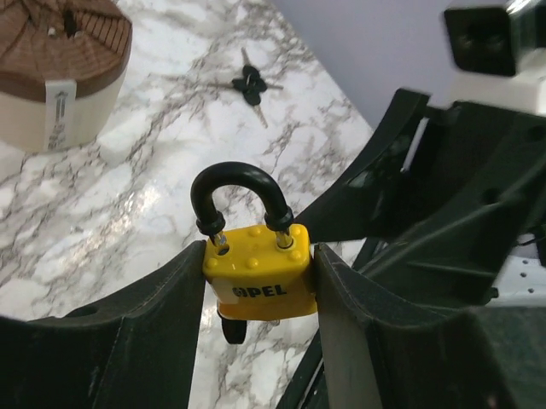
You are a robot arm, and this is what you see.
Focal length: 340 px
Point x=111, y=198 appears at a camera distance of 13.1 in.
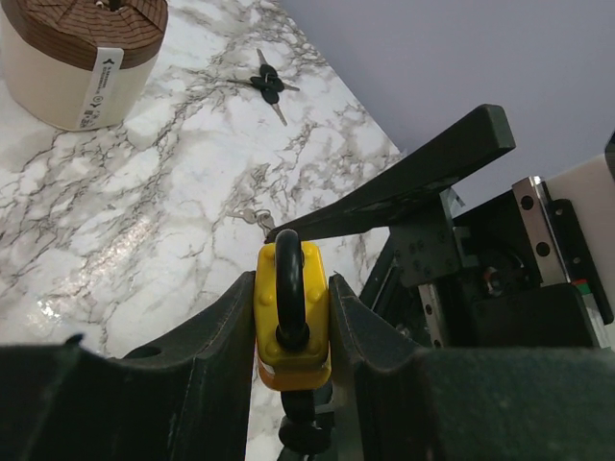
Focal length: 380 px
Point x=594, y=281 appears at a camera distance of 5.5 in.
